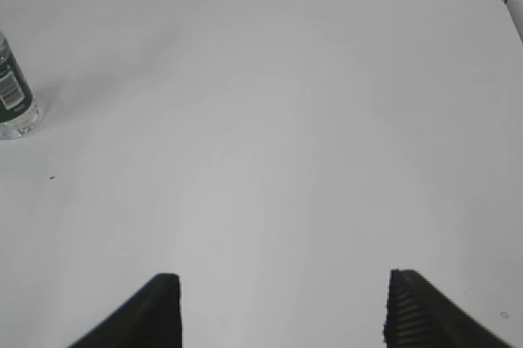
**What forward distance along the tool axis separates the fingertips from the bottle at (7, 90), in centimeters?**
32.7

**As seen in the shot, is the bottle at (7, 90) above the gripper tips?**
yes

